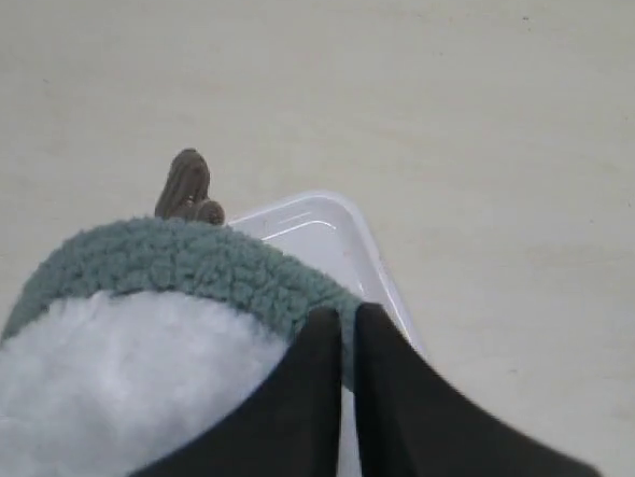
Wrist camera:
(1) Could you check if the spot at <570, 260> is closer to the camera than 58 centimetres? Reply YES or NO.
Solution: YES
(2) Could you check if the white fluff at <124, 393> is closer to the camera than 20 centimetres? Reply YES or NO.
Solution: YES
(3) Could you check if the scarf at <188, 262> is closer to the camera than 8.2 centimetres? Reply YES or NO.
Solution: NO
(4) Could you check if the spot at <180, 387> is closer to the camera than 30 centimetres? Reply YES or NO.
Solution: YES
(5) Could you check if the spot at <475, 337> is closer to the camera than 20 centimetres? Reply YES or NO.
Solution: NO
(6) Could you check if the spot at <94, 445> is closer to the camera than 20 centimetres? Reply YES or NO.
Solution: YES
